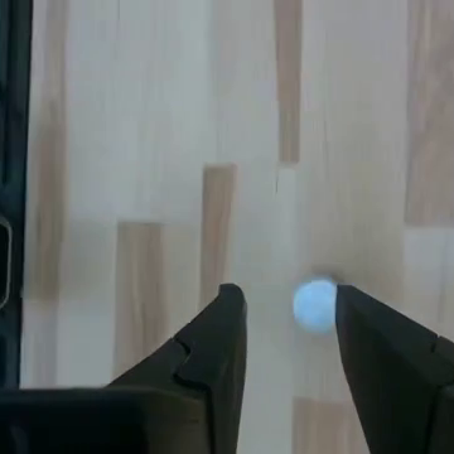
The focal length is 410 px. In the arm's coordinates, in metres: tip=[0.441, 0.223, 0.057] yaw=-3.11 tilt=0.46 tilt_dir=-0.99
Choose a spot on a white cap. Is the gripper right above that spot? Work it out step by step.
White cap: pixel (314, 304)
Where the gripper would land: (316, 279)
Error right in the image ≈ 0.001 m
Error up in the image ≈ -0.009 m
Image right, in the arm's axes = (cos(yaw), sin(yaw)) = (cos(-3.11), sin(-3.11)) = (-1.000, -0.032)
Image up, in the arm's axes = (-sin(yaw), cos(yaw)) = (0.032, -1.000)
Move = error right × image right + error up × image up = 0.001 × (-1.000, -0.032) + (-0.009) × (0.032, -1.000) = (-0.001, 0.009) m
Goal = tip + move = (0.441, 0.223) + (-0.001, 0.009) = (0.440, 0.232) m
Distance to move = √((-0.001)² + 0.009²) = 0.009 m
Lined up (within 0.02 m)? 0.009 < 0.02, so yes
